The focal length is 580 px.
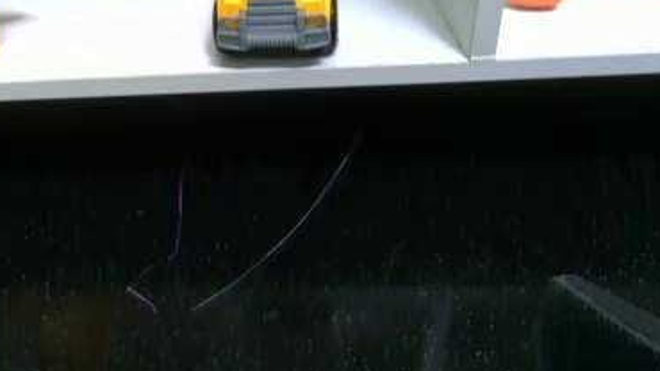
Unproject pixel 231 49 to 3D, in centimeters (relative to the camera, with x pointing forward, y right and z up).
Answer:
(27.4, -4.8, 6.6)

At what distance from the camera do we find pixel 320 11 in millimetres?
266

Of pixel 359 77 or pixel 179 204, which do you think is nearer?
pixel 359 77

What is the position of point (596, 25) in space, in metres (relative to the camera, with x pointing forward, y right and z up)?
(0.323, 0.137, 0.084)

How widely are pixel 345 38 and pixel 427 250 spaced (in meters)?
0.12

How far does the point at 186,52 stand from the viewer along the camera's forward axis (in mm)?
302

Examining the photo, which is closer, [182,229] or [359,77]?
[359,77]

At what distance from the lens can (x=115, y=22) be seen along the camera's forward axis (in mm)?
338

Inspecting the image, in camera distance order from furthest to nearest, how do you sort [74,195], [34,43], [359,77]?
1. [74,195]
2. [34,43]
3. [359,77]

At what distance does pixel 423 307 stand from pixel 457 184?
10.2cm

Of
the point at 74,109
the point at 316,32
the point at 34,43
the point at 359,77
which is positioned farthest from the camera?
the point at 74,109

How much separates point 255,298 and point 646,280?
19.2 centimetres

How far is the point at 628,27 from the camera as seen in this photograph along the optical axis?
1.060ft

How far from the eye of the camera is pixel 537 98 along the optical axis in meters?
0.46

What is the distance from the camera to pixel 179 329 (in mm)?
279

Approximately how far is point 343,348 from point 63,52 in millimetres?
217

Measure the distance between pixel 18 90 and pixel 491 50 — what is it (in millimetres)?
244

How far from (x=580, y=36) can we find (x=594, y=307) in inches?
10.04

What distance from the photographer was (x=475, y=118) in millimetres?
435

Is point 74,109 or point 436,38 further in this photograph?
point 74,109

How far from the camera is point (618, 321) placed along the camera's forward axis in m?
0.09

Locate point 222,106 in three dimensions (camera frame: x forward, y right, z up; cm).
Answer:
(44.5, -8.5, 6.2)

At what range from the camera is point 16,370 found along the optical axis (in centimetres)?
25.5
